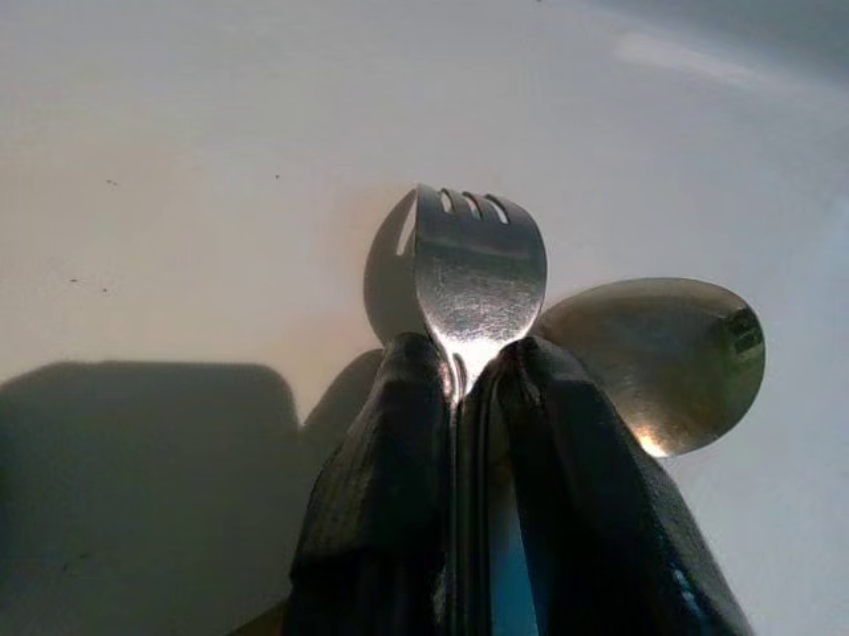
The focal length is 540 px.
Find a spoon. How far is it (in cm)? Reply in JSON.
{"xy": [670, 347], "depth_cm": 11.5}
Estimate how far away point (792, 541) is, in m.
0.10
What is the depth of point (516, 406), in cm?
8.4
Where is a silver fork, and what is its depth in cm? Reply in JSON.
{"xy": [479, 244], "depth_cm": 11.2}
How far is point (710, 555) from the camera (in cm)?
6.2
